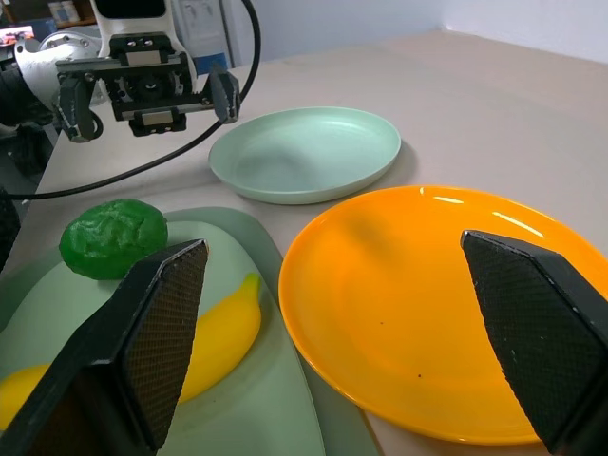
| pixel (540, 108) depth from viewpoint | 17.7 in |
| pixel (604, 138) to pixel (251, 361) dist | 16.3 in |
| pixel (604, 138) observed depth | 14.8 in |
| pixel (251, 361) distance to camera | 7.9 in |
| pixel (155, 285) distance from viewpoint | 2.8 in |
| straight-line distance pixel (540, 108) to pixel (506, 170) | 6.7 in |
